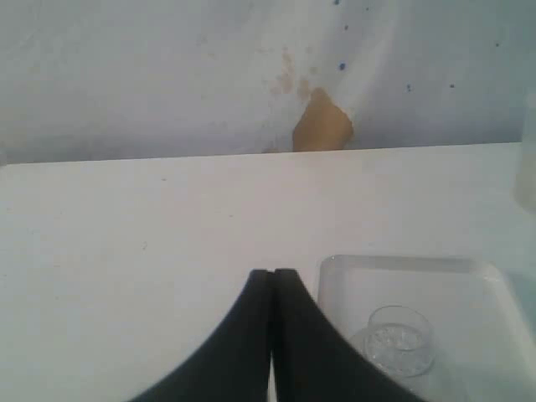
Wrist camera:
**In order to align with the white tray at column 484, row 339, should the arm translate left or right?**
right

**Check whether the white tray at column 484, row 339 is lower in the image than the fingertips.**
yes

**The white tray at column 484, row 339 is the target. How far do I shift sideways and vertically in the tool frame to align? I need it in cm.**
right by 17.4cm and down by 16.5cm

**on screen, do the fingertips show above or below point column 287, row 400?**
above

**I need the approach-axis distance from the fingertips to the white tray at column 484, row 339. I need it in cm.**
17.0cm

